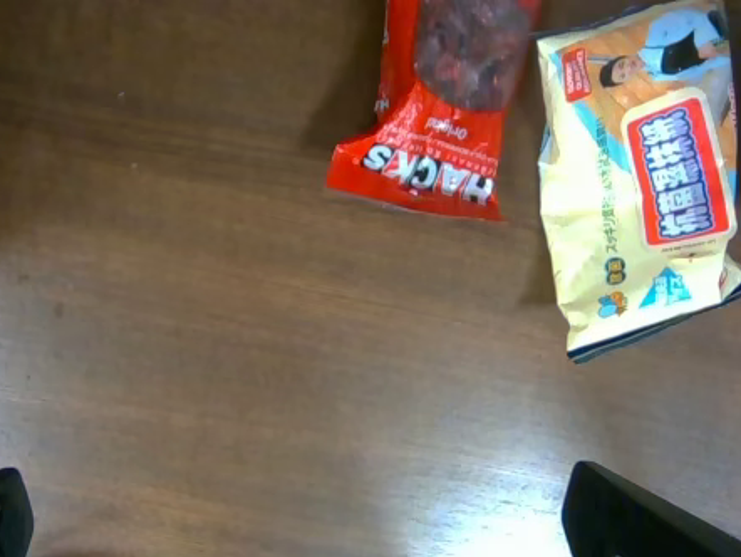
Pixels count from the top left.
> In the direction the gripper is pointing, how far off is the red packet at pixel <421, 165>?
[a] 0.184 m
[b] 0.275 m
b
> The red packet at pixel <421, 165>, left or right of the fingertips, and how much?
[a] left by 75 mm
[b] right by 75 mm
b
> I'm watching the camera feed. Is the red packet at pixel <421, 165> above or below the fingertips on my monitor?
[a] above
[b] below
a
